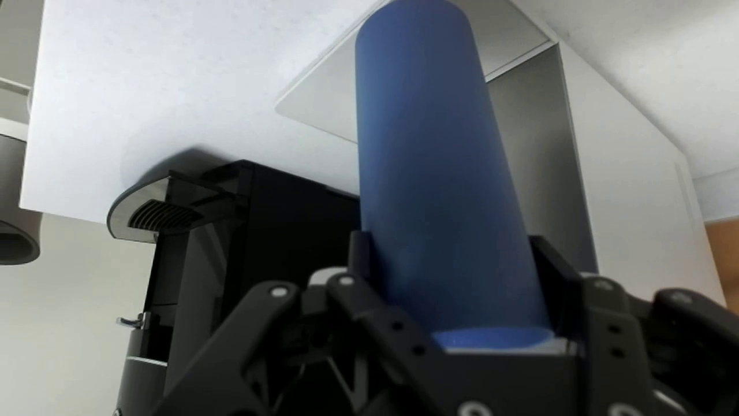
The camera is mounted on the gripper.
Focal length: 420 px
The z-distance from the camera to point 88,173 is 49.1 centimeters.
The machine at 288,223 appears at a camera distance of 47.0 centimeters.
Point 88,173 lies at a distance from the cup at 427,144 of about 48.2 centimeters.
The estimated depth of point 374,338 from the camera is 9.1 centimeters.
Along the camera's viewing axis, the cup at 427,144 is 15.9 centimeters out.
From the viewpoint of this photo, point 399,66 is 18.1 centimeters away.
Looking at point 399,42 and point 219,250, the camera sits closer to point 399,42.
